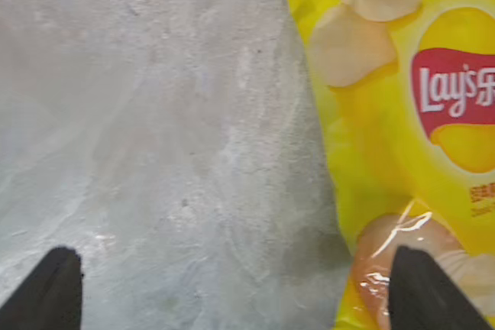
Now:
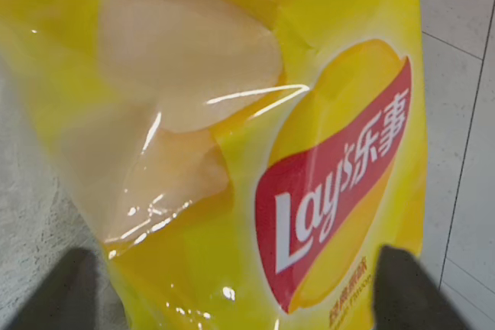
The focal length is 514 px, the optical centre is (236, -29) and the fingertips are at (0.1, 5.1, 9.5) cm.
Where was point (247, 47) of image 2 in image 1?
out of view
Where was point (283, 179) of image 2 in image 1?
[424, 60]
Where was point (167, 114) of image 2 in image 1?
[362, 7]
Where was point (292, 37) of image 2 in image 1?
out of view
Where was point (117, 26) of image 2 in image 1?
out of view
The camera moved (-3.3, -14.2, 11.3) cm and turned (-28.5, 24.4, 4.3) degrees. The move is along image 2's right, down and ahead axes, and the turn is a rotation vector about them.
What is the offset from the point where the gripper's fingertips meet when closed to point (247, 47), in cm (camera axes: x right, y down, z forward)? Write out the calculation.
Same point in image 1: out of view, so can't triangulate
Estimated depth ≈ 12.4 cm
Right of the camera = (x - centre x) × depth / focal length = (247 - 236) × 12.4 / 514 = 0.3 cm
Down from the camera = (y - centre y) × depth / focal length = (47 - (-29)) × 12.4 / 514 = 1.8 cm
From the fingertips = (right, down, depth) - fingertips = (0.3, 1.8, 12.4) - (0.1, 5.1, 9.5) = (0.2, -3.3, 2.9) cm
Between the fingers? no
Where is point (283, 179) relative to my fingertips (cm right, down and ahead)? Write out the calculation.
Same point in image 1: (424, 60)
Lens distortion: small
Without the rotation = (424, 60) rotated by (28.5, -24.4, -4.3) degrees = (192, -210)
Parallax in y = -210 - 179 = -389 px
Pixels from centre = -210 - (-29) = -181 px
Depth = (focal length × move down - pixels from centre × move ahead) / parallax = (514 × (-14.2) - (-181) × 11.3) / (-389) = (-7298.8 - (-2045.3)) / (-389) = -5253.5 / (-389) = 13.5 cm
Right of the camera ≈ 1.2 cm
Down from the camera ≈ 5.1 cm
From the fingertips = (right, down, depth) - fingertips = (1.2, 5.1, 13.5) - (0.1, 5.1, 9.5) = (1.1, 0.0, 4.0) cm
Between the fingers? no
